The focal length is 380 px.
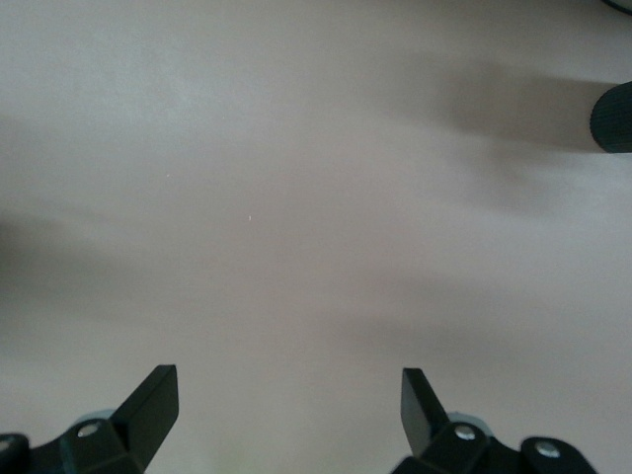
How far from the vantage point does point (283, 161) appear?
1.786ft

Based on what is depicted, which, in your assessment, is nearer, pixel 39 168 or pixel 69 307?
pixel 39 168

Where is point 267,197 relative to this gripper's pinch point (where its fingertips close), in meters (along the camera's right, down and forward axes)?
(-0.063, -0.120, 0.389)

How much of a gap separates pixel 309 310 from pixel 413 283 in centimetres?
16.3

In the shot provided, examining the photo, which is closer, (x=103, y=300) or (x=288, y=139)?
(x=288, y=139)

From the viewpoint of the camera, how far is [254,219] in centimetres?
55.8

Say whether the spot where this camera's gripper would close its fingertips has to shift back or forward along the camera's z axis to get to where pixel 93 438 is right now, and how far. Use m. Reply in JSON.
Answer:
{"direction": "back", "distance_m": 0.061}

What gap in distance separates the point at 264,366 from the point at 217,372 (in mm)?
74

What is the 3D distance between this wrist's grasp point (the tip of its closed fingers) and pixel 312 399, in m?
0.490

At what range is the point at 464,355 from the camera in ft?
1.978

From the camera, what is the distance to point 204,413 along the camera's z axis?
0.613 m

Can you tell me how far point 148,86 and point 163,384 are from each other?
500mm

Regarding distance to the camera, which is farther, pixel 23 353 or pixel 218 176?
pixel 23 353

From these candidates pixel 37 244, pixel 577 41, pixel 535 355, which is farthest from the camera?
pixel 535 355

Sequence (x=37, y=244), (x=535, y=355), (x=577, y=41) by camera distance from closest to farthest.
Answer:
(x=577, y=41) → (x=37, y=244) → (x=535, y=355)

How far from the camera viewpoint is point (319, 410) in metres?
0.615

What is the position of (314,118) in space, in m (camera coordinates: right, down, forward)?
(-0.006, -0.169, 0.535)

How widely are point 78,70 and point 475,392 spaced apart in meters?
0.760

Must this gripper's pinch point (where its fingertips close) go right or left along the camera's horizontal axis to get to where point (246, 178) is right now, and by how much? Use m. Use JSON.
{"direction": "left", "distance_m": 0.092}

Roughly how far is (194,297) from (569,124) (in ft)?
1.983

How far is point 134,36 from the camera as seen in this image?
51.1 cm

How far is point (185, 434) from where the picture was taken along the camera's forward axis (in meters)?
0.619

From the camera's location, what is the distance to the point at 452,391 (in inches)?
24.16

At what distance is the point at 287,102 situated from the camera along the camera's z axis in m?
0.530

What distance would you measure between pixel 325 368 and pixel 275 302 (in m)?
0.134

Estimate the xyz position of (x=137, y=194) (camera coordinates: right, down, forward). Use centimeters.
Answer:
(-26.1, -6.4, 54.9)

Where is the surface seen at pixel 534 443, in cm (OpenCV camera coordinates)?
(5.7, 5.4, 9.9)
